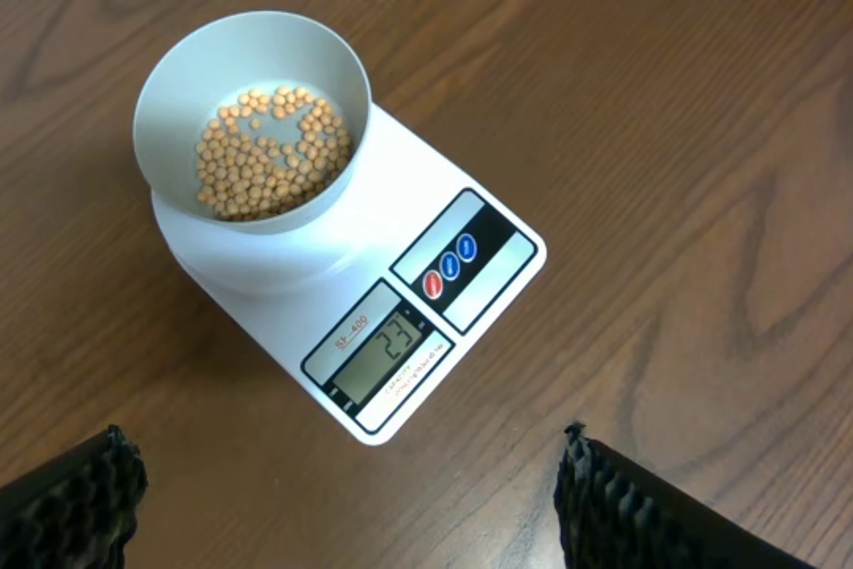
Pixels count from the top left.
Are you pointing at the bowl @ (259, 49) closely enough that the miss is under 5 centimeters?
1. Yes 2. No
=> 2.
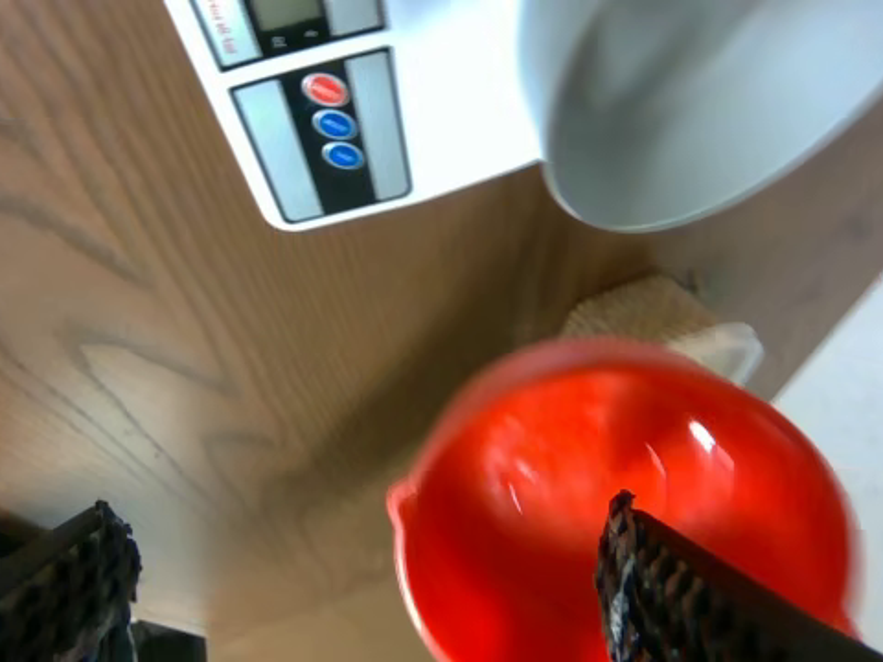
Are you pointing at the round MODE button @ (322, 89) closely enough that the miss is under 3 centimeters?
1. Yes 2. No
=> 2.
